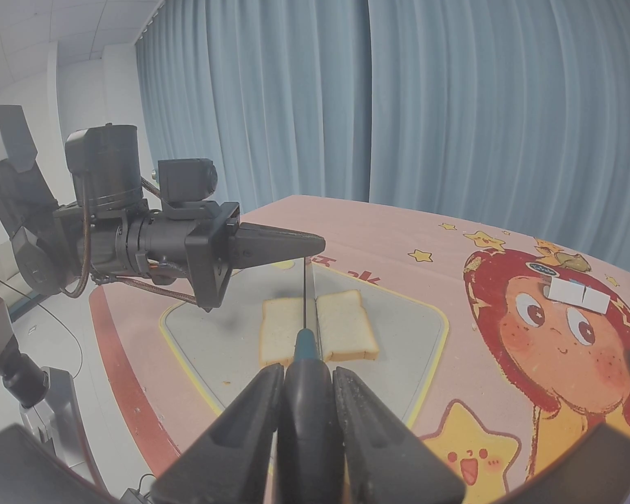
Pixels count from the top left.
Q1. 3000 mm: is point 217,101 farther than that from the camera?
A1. nope

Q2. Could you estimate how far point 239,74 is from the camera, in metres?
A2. 1.105 m

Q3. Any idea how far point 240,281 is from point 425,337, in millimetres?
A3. 220 mm

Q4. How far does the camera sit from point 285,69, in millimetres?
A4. 949 mm

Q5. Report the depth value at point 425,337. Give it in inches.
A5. 6.6 in

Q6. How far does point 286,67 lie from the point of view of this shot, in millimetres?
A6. 934 mm

